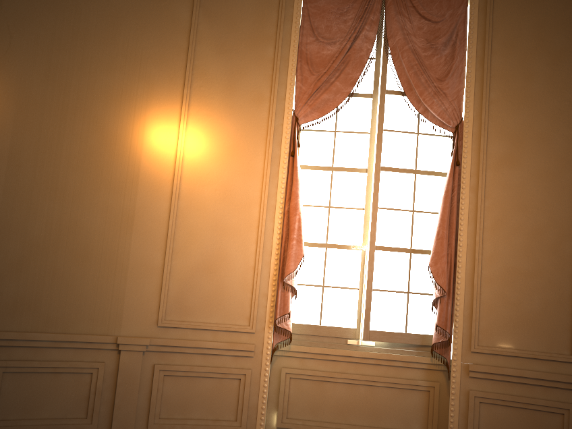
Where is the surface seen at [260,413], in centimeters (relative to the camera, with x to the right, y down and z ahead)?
(-18, 144, 432)

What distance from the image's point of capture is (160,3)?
4.55 m

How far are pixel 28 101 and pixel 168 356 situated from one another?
1968 mm

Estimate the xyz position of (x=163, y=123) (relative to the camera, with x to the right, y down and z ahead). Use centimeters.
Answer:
(-90, -66, 446)

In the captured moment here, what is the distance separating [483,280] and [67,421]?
2994 mm

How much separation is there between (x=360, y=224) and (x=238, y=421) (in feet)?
5.68

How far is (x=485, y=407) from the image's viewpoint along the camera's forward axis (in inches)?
159

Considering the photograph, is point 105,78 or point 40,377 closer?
point 40,377

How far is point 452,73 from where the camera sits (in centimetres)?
450

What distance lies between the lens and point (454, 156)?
4.38 metres

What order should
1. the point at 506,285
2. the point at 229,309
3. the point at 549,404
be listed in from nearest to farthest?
the point at 549,404 → the point at 506,285 → the point at 229,309

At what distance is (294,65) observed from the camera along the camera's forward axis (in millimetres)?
4689

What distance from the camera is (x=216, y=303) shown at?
4.40m

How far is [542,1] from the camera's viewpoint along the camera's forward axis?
4.34 metres

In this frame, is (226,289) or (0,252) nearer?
(0,252)

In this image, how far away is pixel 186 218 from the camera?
14.5ft

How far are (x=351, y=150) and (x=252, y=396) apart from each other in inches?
80.8

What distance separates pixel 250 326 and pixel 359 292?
880 mm

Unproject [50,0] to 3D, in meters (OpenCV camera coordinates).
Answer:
(-1.60, -1.46, 4.19)

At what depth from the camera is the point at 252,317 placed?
4.40 meters

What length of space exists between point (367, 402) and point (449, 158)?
6.52 feet

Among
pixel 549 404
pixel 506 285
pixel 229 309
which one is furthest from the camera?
pixel 229 309

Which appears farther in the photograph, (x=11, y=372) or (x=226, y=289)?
(x=226, y=289)
